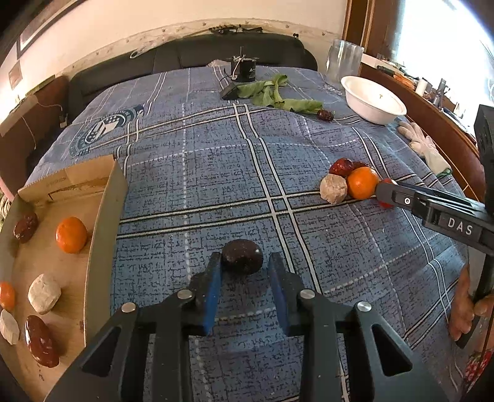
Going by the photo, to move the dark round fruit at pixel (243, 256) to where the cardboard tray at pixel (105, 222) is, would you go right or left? left
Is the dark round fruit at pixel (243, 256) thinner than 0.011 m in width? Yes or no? no
